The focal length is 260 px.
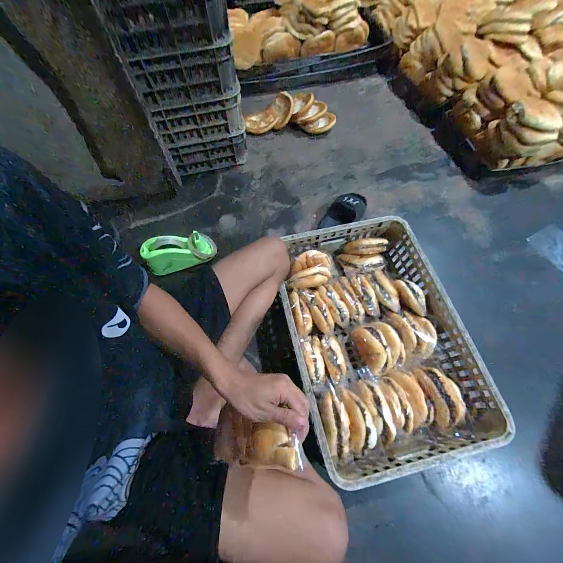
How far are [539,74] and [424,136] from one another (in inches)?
16.14

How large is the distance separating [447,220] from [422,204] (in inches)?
4.71

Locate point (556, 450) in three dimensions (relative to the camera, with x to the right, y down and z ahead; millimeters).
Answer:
(809, 497, 776)

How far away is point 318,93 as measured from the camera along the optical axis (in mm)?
1518

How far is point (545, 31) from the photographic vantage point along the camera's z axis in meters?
1.177

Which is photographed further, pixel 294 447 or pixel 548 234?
pixel 548 234

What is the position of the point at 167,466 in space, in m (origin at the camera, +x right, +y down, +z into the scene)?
(-0.187, 0.304, 0.434)

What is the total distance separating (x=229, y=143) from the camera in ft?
3.417

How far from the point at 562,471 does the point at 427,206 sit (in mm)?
933

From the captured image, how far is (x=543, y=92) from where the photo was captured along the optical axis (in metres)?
1.023

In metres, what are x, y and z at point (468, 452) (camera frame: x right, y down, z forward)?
(0.402, 0.367, 0.567)

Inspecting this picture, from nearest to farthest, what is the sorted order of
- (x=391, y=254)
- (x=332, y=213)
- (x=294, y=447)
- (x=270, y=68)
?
(x=294, y=447) → (x=391, y=254) → (x=332, y=213) → (x=270, y=68)

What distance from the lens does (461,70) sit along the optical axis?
3.570ft

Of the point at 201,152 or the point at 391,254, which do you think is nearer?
the point at 391,254

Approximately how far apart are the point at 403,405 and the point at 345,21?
1660mm

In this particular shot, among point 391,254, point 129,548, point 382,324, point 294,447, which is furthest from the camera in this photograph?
point 391,254

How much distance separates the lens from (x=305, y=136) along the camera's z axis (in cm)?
123.7

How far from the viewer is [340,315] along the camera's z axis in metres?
0.753

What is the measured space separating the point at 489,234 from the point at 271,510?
120.3 centimetres

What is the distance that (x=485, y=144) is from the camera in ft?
3.517

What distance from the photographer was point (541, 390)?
0.867 m

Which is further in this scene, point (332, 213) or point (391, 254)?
point (332, 213)

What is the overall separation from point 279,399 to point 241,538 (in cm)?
24.4
